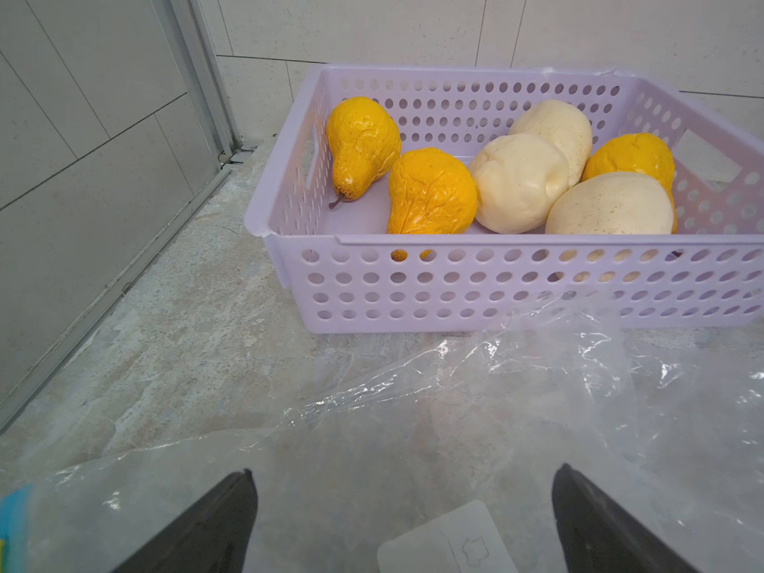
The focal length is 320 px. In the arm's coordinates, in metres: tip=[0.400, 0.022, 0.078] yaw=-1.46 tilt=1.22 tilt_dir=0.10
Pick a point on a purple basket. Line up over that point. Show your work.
Purple basket: at (751, 267)
Where the gripper would land: (402, 526)
Gap right in the image ≈ 0.196 m
Gap up in the image ≈ 0.107 m
Image right, in the arm's axes = (cos(yaw), sin(yaw)) = (cos(-1.46), sin(-1.46)) = (0.111, -0.994)
Image up, in the arm's axes = (-sin(yaw), cos(yaw)) = (0.994, 0.111)
Move = gap right × image right + gap up × image up = 0.196 × (0.111, -0.994) + 0.107 × (0.994, 0.111) = (0.128, -0.183) m
Target = tip + move = (0.400, 0.022) + (0.128, -0.183) = (0.528, -0.161) m
Distance to move = √(0.128² + (-0.183)²) = 0.223 m
Lined up before moving (within 0.02 m)? 0.223 ≥ 0.02, so no
